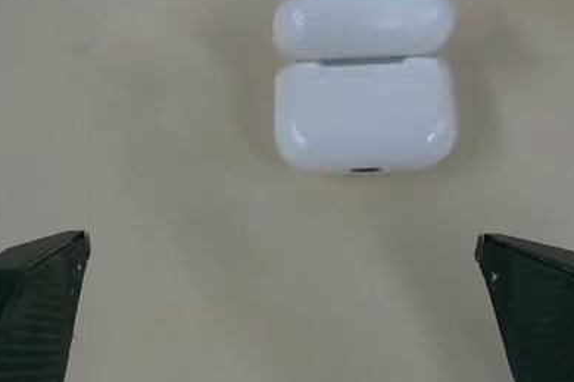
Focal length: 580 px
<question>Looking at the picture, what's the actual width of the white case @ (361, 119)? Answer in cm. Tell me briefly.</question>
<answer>Probably around 3.2 cm.</answer>
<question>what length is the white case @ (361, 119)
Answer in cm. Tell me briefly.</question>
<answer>around 5.2 cm</answer>
